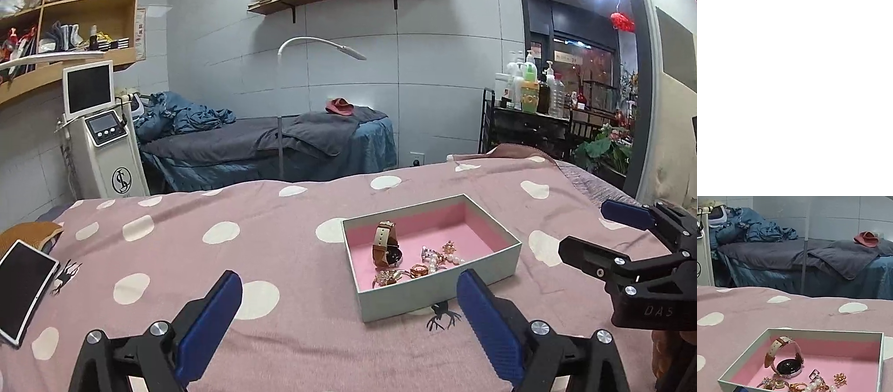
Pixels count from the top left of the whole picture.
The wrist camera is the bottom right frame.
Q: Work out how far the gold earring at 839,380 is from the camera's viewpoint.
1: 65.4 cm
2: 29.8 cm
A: 2
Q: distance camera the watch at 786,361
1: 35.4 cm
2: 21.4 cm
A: 1
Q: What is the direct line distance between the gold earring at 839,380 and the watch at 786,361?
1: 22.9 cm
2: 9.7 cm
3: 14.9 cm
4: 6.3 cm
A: 2
